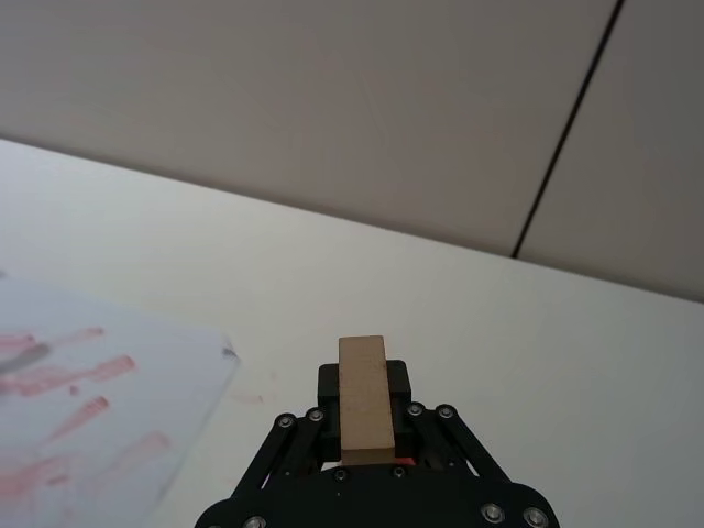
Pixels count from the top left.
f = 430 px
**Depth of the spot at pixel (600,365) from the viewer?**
~310 mm.

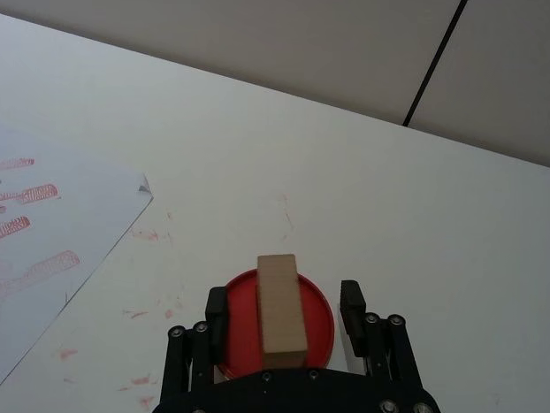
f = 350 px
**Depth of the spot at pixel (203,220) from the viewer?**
~248 mm.

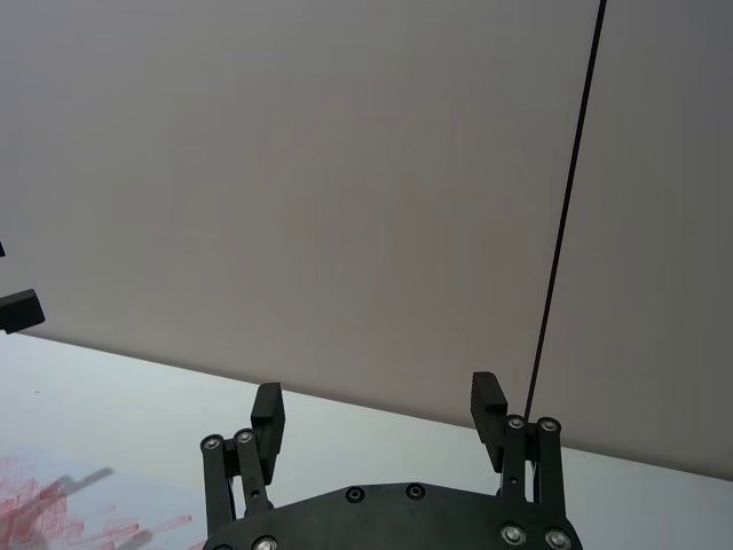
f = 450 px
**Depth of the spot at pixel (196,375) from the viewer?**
~517 mm.

